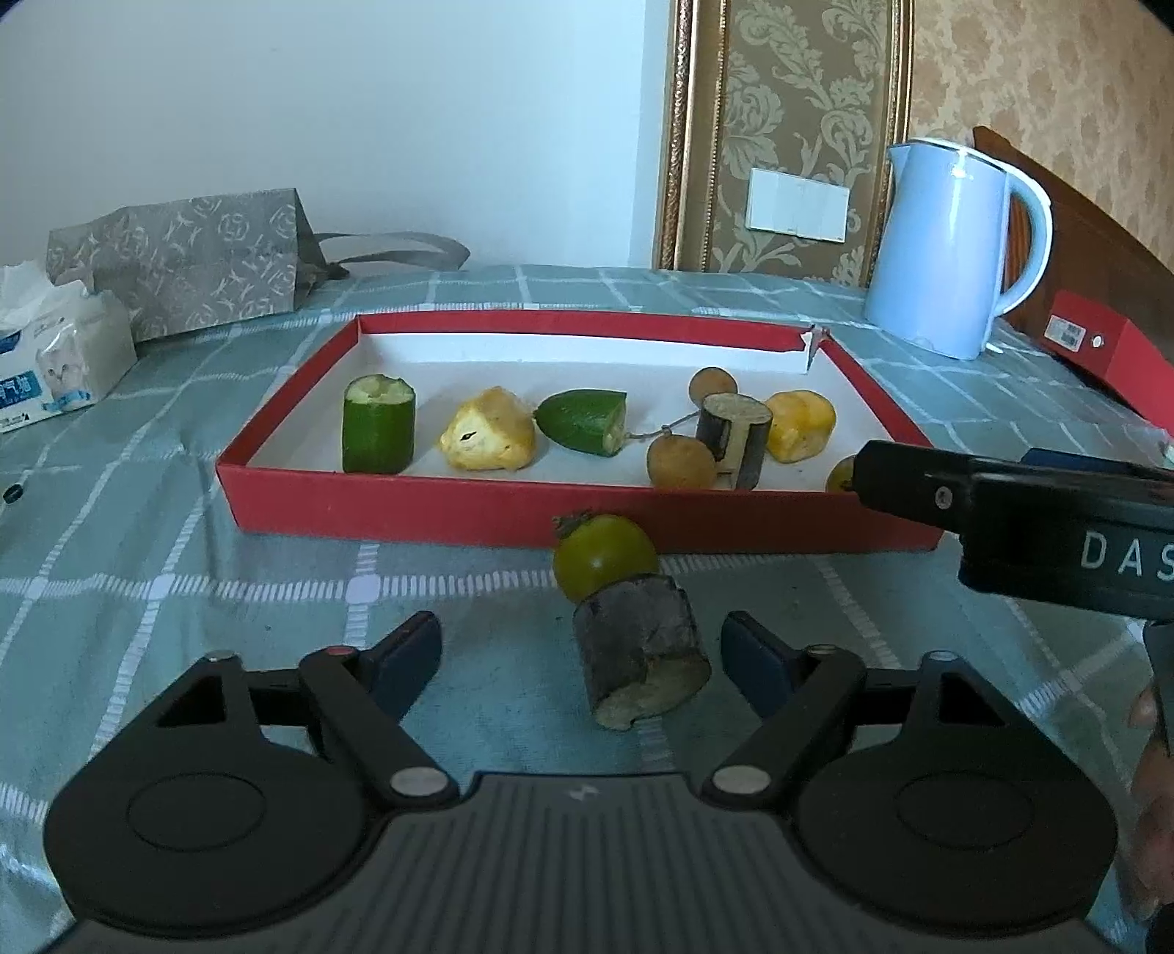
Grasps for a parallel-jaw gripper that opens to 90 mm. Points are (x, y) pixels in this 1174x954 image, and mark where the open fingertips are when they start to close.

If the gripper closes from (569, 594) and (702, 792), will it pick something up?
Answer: Yes

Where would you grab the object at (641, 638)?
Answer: [[539, 703], [705, 661]]

